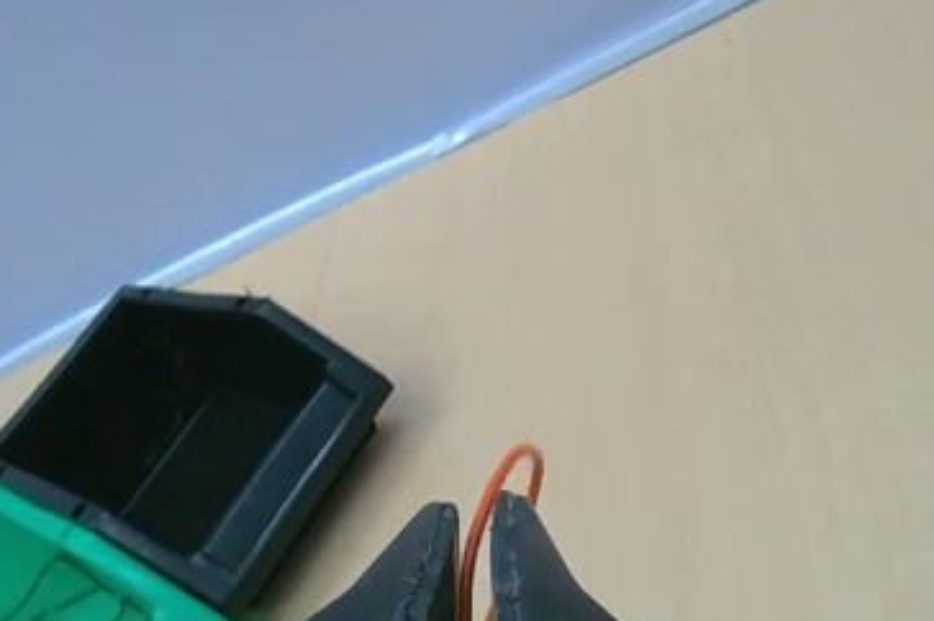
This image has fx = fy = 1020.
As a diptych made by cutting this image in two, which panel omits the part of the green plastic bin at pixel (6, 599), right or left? right
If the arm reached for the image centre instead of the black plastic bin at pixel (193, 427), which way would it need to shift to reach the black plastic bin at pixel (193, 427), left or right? left
